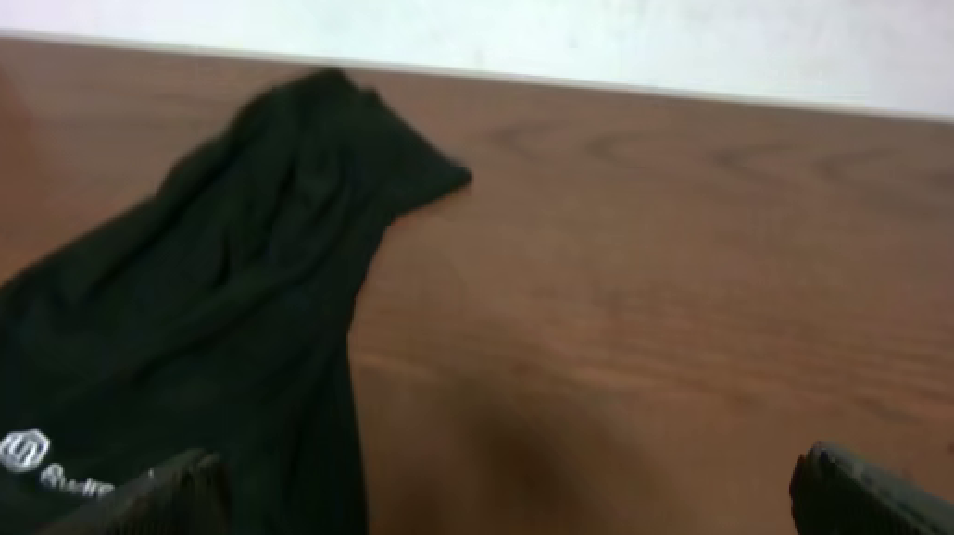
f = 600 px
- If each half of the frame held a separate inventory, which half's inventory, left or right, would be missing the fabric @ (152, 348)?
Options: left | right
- right
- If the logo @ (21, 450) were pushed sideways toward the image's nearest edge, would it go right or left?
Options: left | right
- left
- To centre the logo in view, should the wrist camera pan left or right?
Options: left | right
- left
